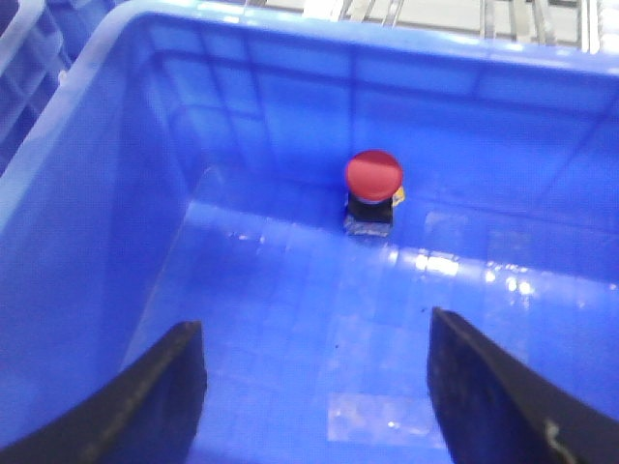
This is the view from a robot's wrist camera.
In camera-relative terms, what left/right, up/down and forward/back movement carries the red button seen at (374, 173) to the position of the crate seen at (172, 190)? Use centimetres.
left by 14.8cm / down by 0.8cm / forward by 5.6cm
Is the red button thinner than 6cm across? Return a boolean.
true
